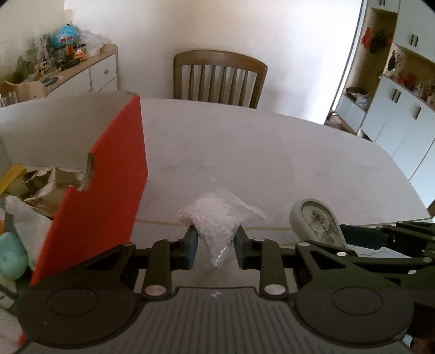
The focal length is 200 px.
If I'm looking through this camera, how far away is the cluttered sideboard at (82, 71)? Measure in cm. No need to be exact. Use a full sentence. The distance from the camera to the cluttered sideboard at (82, 71) is 55 centimeters.
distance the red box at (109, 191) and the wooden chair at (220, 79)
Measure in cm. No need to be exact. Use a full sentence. The real-world distance between the red box at (109, 191) and the wooden chair at (220, 79) is approximately 95 centimeters.
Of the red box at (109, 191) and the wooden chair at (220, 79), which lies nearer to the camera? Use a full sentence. Of the red box at (109, 191) and the wooden chair at (220, 79), the lower depth value goes to the red box.
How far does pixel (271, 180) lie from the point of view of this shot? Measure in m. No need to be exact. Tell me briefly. The range from the camera to pixel (271, 180) is 0.27 meters.
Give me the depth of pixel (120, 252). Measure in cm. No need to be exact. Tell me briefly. Pixel (120, 252) has a depth from the camera of 8 centimeters.
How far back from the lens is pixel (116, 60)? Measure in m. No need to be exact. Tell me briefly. The camera sees pixel (116, 60) at a depth of 0.82 meters.
